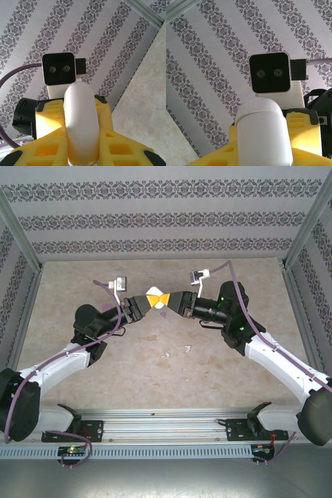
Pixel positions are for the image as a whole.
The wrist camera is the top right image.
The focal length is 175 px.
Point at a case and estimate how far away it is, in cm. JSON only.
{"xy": [264, 146], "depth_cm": 6.0}
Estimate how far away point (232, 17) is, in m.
0.710
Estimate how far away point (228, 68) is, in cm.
71.8
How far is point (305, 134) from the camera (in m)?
0.109
